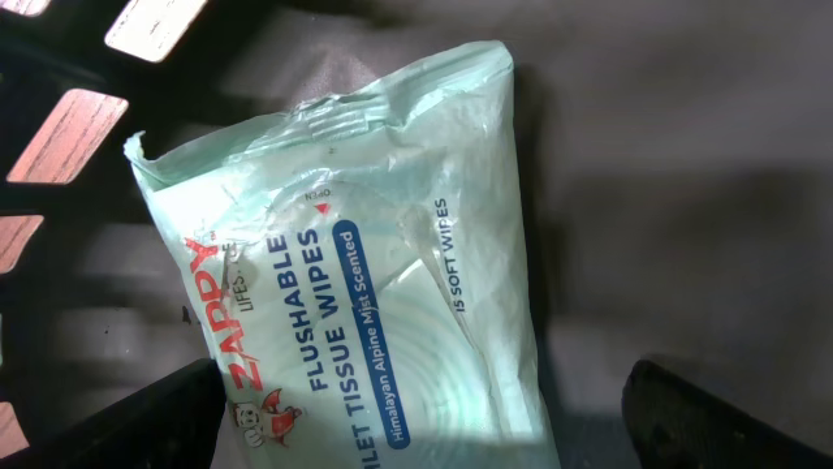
**Question:** How far is it from the fingertips to the soft flushable wipes pack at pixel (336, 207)?
**Answer:** 4.5 cm

